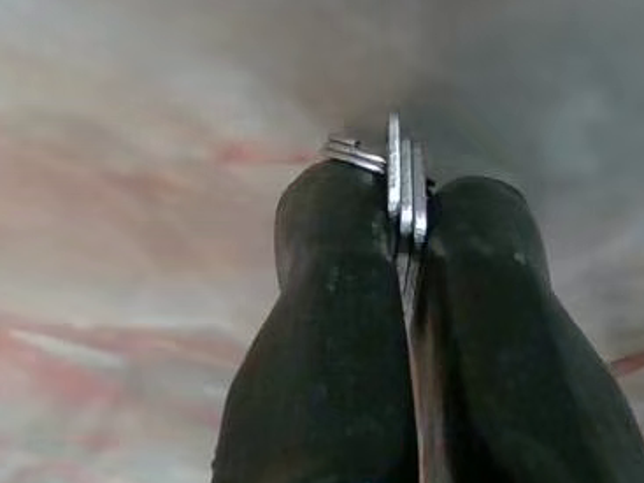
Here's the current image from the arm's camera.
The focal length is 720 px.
Which is nearer to us in this shot, the keys at pixel column 399, row 174 or pixel column 232, row 327? Reply in plain English.
=> Between the keys at pixel column 399, row 174 and pixel column 232, row 327, the one more in the foreground is the keys at pixel column 399, row 174.
Tell me if pixel column 465, row 130 is nearer to the camera than 3 inches.
=> No
Say which is nearer to the lens: pixel column 329, row 237 or pixel column 74, row 389. Reply in plain English.
=> Of pixel column 329, row 237 and pixel column 74, row 389, the shallower in depth is pixel column 329, row 237.
Report the depth value at pixel column 481, row 57. A rough figure will do. Reply in plain English.
=> From the lens, pixel column 481, row 57 is about 4 inches away.
depth from camera for pixel column 13, row 139
A rough figure will do. Reply in plain English.
=> The camera's distance to pixel column 13, row 139 comes out to 4 inches.
